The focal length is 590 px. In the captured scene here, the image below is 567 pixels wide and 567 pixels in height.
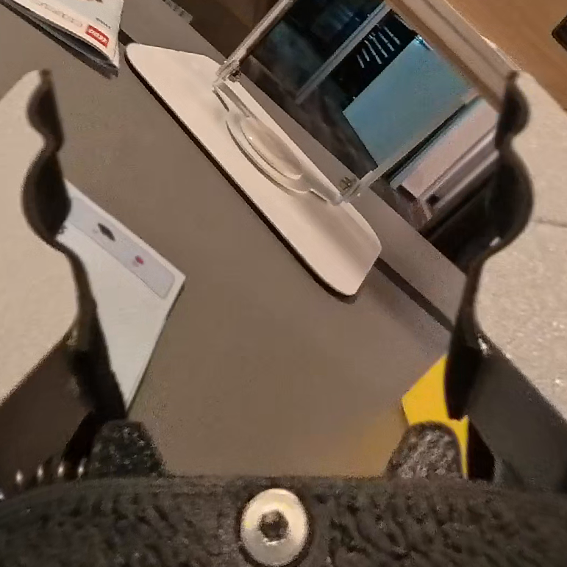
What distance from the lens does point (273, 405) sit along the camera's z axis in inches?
10.25

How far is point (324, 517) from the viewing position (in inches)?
2.31

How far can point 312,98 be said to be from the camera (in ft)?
14.407

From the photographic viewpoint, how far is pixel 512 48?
1.208 feet

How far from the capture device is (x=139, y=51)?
385mm

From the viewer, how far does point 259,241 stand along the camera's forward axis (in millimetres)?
346

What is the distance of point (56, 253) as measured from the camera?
84mm
